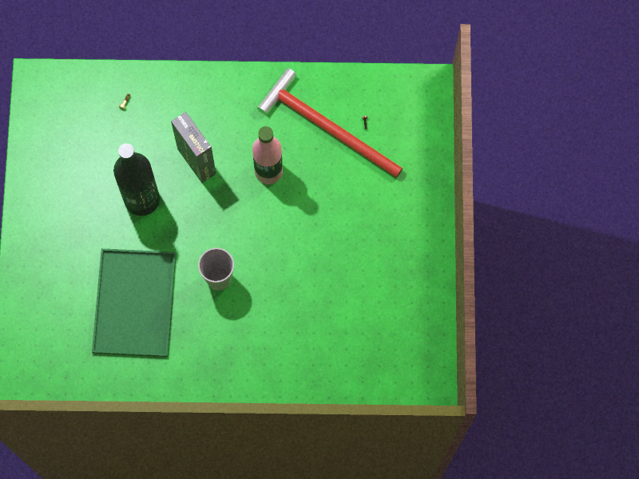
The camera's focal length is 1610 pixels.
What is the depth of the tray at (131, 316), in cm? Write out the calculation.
Real size ≈ 22.2 cm
Edge pixels: (129, 354), (137, 250)
Apparent size = √((137 − 129)² + (354 − 250)²) = 104 px
Distance from the camera = focal length × real size ÷ apparent size = 1610 × 22.2 ÷ 104 = 343.7 cm
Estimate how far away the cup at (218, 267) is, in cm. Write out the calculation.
Real size ≈ 8.3 cm
Edge pixels: (206, 250), (229, 284)
Apparent size = √((229 − 206)² + (284 − 250)²) = 41 px
Distance from the camera = focal length × real size ÷ apparent size = 1610 × 8.3 ÷ 41 = 325.9 cm
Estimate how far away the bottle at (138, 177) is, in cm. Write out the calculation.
Real size ≈ 7.5 cm
Edge pixels: (117, 185), (153, 173)
Apparent size = √((153 − 117)² + (185 − 173)²) = 38 px
Distance from the camera = focal length × real size ÷ apparent size = 1610 × 7.5 ÷ 38 = 317.8 cm
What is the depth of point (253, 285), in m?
3.359
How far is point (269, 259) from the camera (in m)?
3.375
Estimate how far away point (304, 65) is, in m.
3.500
